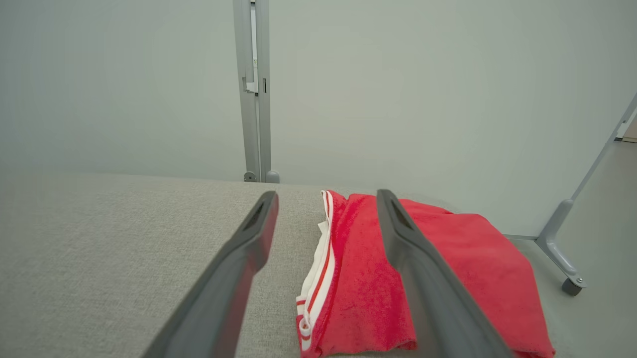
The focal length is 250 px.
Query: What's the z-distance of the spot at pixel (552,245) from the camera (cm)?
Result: The depth is 84.4 cm.
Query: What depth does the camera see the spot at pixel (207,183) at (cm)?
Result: I'd say 42.3 cm.
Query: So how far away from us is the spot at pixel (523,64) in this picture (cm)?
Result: Looks like 58.6 cm.
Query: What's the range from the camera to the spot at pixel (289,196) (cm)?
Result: Maybe 40.4 cm.
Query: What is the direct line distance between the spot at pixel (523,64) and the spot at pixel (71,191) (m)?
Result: 0.974 m or so.
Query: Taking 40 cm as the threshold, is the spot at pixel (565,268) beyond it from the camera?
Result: yes
